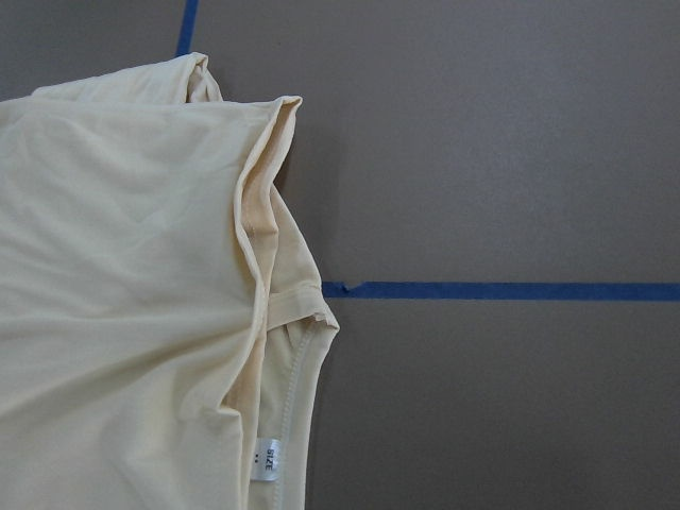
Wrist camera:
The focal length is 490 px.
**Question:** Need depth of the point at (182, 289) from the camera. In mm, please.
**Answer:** 286 millimeters

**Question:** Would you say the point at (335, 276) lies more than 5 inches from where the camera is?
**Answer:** Yes

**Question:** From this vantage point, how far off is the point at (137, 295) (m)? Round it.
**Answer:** 0.28 meters

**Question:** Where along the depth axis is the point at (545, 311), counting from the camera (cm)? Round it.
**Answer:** 27 centimeters

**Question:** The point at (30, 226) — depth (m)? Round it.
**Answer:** 0.31 meters

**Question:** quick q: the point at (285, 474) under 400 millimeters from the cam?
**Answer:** Yes

